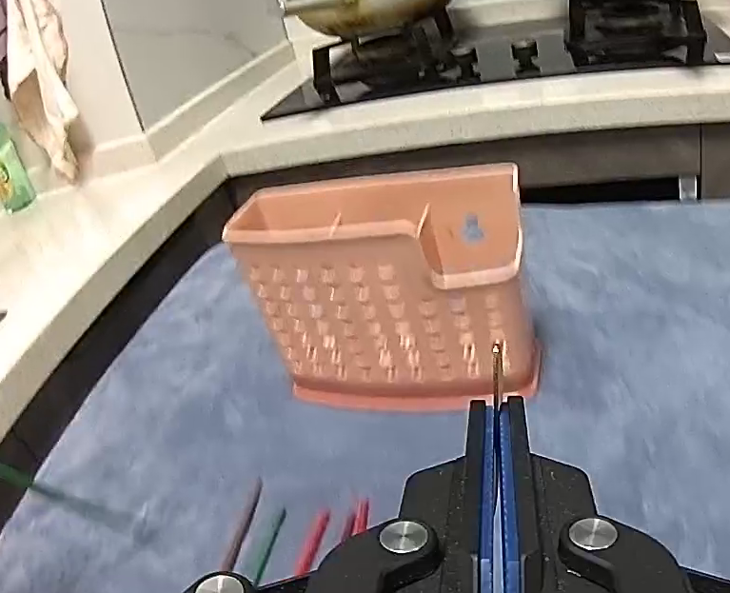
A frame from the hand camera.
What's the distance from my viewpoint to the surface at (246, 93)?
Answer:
113.1 cm
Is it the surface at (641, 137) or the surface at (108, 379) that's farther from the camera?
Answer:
the surface at (641, 137)
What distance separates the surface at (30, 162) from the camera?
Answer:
99.1 cm
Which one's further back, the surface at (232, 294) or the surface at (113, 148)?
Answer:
the surface at (113, 148)
